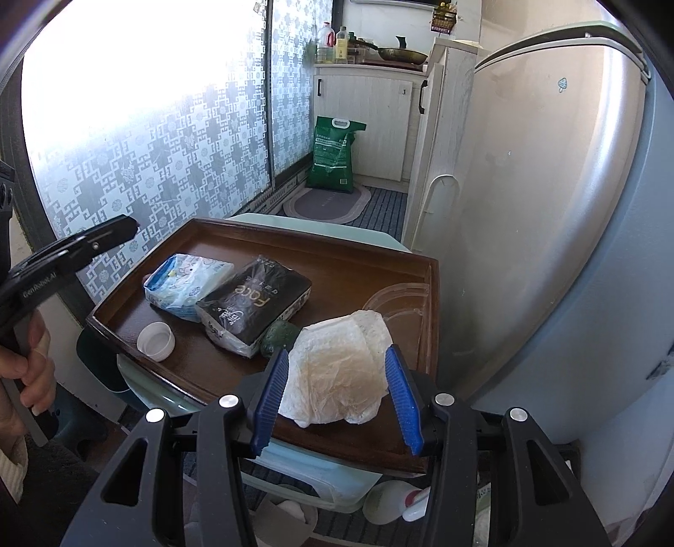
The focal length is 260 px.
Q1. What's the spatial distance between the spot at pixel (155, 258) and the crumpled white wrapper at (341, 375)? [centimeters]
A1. 22.4

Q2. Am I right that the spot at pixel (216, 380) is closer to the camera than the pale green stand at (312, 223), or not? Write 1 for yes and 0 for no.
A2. 1

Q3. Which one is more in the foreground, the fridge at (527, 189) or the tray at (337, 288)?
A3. fridge

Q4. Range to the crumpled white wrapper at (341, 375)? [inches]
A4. 4.9

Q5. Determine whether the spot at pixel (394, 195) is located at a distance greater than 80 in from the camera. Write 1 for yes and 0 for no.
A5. 0

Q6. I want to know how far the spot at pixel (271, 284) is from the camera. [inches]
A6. 7.1

